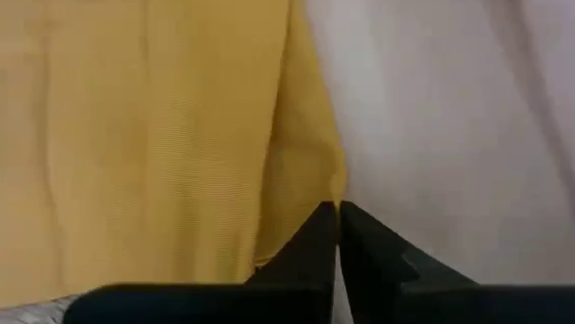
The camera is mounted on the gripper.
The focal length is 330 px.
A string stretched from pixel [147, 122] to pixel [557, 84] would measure 14.2 cm.
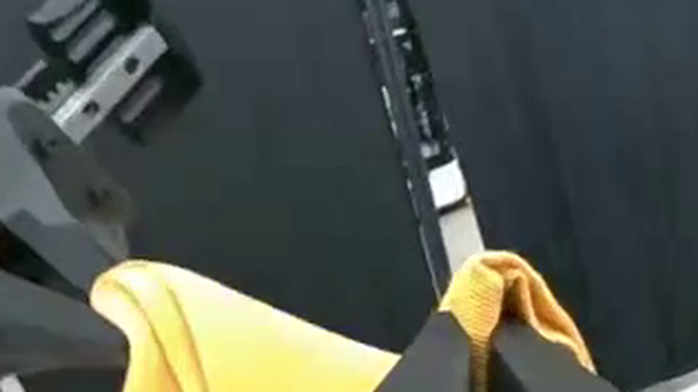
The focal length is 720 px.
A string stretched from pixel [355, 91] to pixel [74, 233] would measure 112.8 cm.
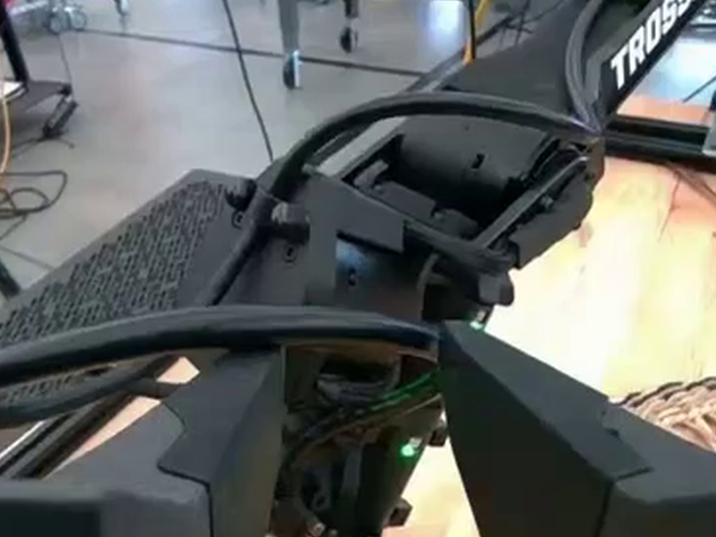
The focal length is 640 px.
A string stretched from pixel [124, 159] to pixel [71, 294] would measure 181.7 cm.
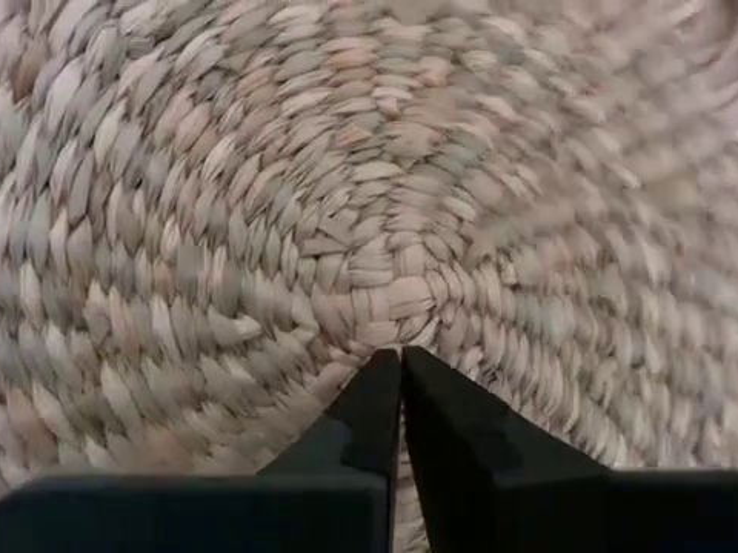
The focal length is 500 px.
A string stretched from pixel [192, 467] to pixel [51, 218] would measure 6.4 cm.
